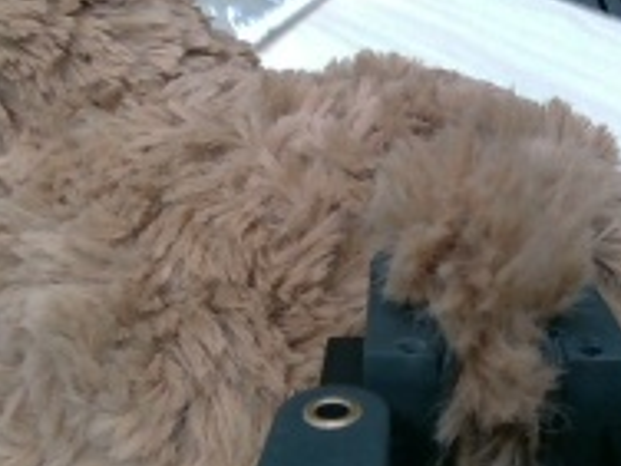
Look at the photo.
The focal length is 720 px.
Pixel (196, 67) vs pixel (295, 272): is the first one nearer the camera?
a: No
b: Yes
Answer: a: No
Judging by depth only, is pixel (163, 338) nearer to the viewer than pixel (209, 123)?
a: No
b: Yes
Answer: b: Yes
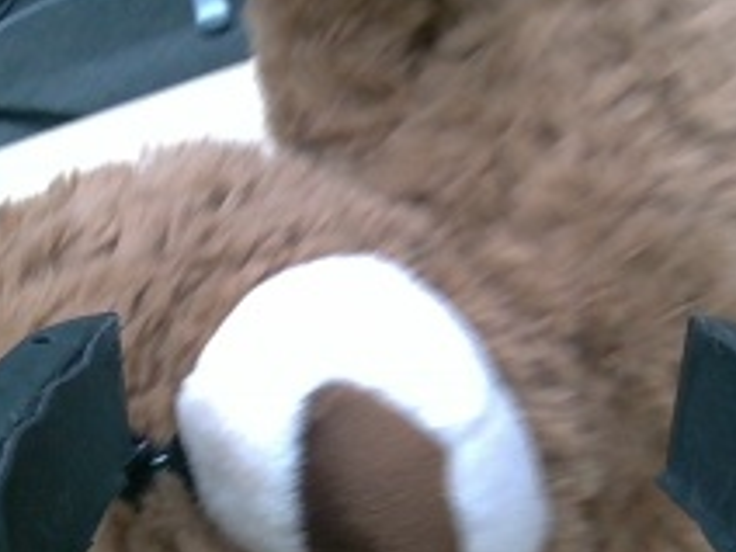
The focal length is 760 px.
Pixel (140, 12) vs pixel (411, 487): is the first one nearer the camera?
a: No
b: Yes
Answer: a: No
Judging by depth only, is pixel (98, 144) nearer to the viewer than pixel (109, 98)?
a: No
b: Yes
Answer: b: Yes
